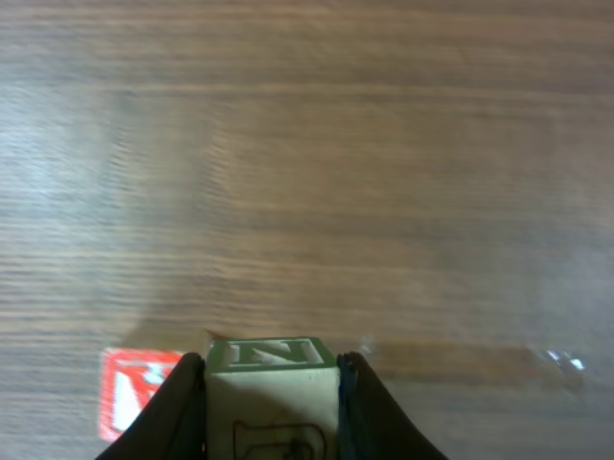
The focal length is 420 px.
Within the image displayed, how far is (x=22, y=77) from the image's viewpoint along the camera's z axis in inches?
6.00

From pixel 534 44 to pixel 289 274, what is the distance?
0.434 ft

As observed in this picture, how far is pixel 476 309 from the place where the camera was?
16.7 cm

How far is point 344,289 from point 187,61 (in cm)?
10.7

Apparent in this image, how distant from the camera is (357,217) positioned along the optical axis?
0.163 meters

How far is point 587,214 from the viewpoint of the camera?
0.562 feet

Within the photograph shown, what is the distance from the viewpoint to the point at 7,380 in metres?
0.150

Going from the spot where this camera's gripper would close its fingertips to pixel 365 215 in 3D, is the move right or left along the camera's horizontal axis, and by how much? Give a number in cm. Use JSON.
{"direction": "right", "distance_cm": 3.0}

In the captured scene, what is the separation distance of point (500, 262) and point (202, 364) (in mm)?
128

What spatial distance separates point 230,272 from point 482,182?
104 millimetres

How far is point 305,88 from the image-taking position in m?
0.162

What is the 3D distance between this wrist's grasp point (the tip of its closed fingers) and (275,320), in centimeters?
6.5

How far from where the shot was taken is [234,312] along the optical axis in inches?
6.24

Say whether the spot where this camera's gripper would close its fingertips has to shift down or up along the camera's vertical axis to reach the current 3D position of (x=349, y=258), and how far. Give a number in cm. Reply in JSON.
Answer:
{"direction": "up", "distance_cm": 2.3}

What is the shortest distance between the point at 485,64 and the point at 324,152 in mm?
73

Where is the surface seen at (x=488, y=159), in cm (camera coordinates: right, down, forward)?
(7.0, -2.8, 16.8)

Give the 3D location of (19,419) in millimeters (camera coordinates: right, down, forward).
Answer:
(-111, 73, 151)

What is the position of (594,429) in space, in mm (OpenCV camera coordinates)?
(112, 79, 171)

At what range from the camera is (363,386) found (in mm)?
77

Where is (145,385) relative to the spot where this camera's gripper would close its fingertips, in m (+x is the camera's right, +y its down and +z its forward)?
(-0.043, 0.016, 0.033)

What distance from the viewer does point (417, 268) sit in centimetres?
16.5

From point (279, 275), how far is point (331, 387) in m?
0.077
